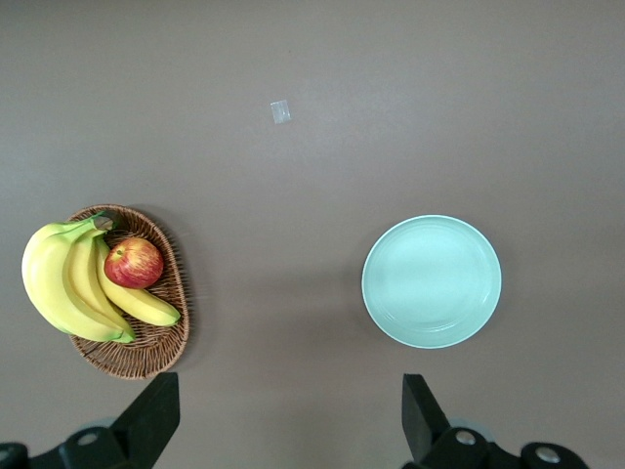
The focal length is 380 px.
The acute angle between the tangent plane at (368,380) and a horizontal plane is 0 deg.
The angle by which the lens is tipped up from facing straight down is 10 deg.
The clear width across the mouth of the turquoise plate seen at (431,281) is 7.3in.
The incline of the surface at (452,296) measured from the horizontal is 3 deg.
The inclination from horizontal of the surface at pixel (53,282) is 34 deg.
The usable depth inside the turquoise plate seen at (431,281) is 0.8in.
